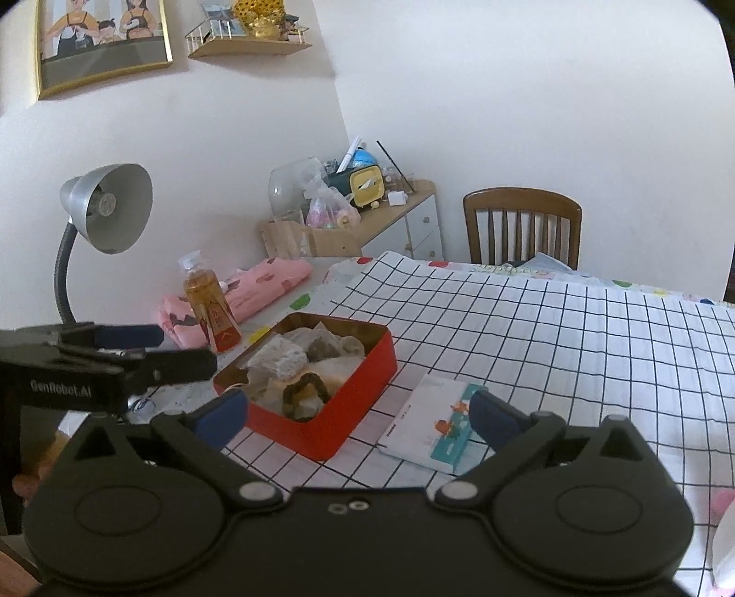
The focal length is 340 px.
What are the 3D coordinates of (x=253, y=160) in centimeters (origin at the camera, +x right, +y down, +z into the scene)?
(-33.0, -47.7, 95.3)

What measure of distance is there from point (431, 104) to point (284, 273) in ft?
2.838

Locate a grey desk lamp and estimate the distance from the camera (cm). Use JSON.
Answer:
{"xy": [107, 209], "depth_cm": 39.7}

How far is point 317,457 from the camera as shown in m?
0.349

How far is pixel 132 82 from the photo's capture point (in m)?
0.571

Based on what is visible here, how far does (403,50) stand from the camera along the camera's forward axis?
100.3cm

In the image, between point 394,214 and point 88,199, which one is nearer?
point 88,199

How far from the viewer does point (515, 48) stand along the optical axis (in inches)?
31.84

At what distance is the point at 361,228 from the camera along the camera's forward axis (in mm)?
969

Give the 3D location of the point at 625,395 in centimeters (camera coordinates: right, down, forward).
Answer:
(31.6, 9.7, 30.9)

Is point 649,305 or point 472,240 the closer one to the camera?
point 649,305

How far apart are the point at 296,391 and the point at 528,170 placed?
43.82 inches

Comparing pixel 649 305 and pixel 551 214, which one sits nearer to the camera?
pixel 649 305

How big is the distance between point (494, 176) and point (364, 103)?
594 millimetres

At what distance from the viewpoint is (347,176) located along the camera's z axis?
107.5 cm

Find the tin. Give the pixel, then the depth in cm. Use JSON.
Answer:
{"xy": [342, 413], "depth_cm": 36.2}

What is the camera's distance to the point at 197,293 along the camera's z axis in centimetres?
54.6

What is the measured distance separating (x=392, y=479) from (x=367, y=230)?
2.422 feet

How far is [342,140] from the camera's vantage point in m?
1.295

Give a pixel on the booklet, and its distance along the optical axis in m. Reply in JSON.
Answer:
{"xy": [429, 424], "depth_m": 0.338}
